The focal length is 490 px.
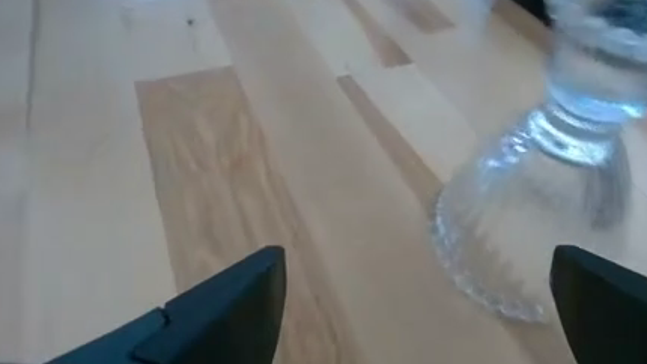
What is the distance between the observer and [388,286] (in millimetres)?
166

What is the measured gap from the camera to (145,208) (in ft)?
0.632

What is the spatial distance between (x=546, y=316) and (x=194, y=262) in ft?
0.399

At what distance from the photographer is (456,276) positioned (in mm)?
168

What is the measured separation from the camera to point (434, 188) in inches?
7.81

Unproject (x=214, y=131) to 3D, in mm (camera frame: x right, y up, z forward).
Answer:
(-48, 22, 225)

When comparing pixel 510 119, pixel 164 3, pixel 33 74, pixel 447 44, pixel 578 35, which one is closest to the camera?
pixel 578 35

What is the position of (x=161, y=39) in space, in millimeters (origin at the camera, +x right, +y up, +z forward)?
(-88, 79, 282)

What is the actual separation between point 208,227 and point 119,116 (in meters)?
0.083

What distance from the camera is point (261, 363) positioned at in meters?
0.092

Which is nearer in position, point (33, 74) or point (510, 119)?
point (510, 119)

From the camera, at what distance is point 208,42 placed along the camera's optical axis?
280mm

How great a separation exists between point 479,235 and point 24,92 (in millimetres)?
219

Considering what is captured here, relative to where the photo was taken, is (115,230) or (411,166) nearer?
(115,230)

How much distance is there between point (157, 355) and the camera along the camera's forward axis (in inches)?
2.51

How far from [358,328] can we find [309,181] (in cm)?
6.9

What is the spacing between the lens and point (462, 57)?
0.271 metres

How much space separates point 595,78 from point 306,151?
128mm

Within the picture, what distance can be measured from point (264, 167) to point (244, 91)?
57 mm

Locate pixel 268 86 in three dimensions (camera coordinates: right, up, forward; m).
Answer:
(-0.027, 0.048, 0.249)

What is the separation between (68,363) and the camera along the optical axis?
6.4cm

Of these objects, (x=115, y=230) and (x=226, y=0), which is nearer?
(x=115, y=230)

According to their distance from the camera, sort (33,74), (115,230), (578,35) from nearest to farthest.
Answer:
(578,35), (115,230), (33,74)
